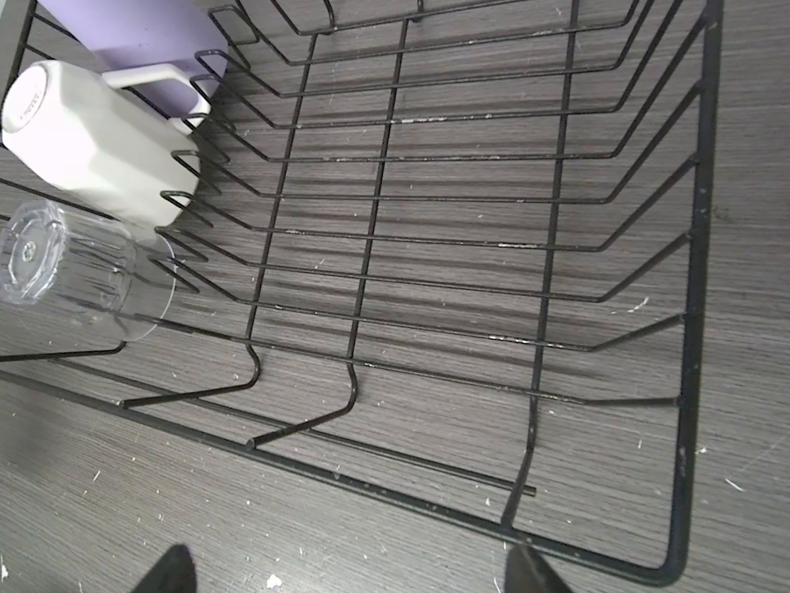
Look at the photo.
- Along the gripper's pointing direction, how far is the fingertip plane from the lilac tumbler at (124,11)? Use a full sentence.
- The lilac tumbler at (124,11) lies ahead of the gripper tips, along the gripper axis, by 0.294 m.
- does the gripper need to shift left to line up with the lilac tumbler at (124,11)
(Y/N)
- Y
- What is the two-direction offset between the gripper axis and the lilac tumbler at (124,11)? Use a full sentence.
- The in-plane displacement from the gripper axis to the lilac tumbler at (124,11) amounts to 0.156 m to the left and 0.103 m up.
